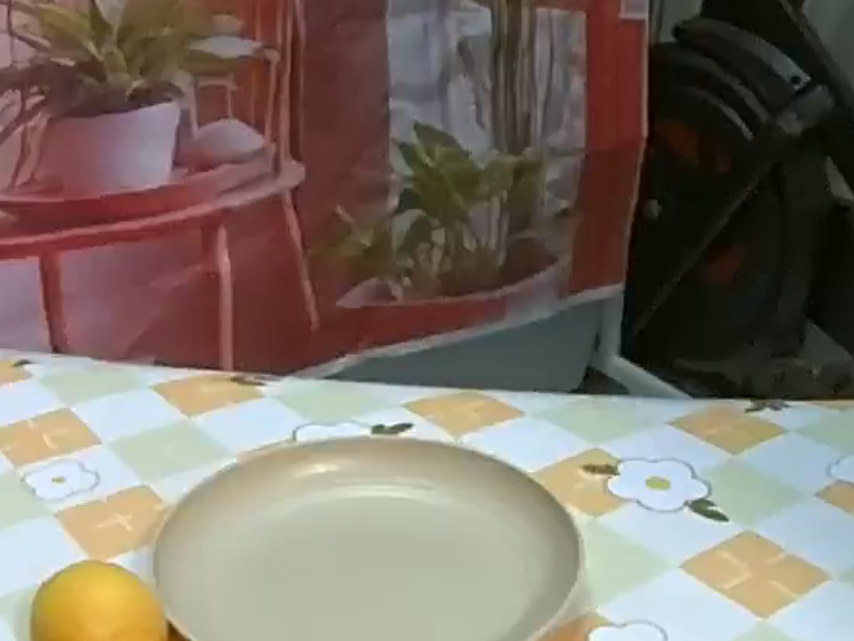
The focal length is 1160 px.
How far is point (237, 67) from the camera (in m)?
1.153
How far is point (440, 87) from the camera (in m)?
1.301
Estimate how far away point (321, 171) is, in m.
1.260
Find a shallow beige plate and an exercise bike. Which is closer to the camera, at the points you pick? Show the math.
Shallow beige plate: pixel (378, 570), depth ≈ 54.3 cm
Exercise bike: pixel (783, 228), depth ≈ 143.7 cm
Comparison: 54.3 < 143.7
Closer to the camera: shallow beige plate
